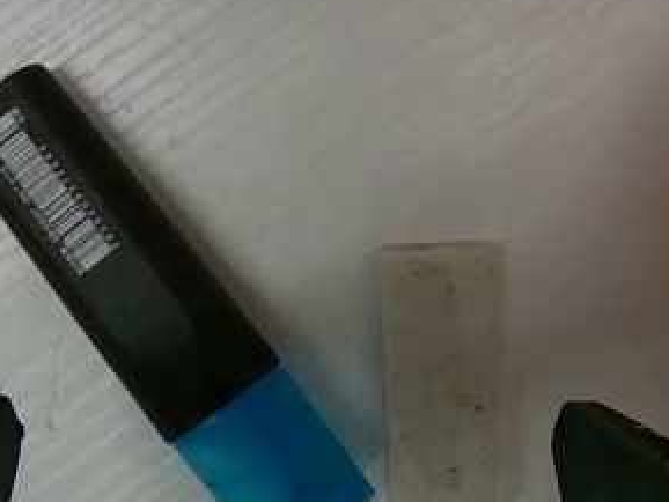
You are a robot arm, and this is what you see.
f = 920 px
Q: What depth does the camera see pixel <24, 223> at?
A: 166 mm
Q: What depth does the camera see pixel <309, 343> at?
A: 178 mm
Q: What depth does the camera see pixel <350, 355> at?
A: 178 mm
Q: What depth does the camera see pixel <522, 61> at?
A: 171 mm
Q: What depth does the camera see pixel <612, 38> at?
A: 169 mm
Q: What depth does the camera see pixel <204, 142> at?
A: 175 mm
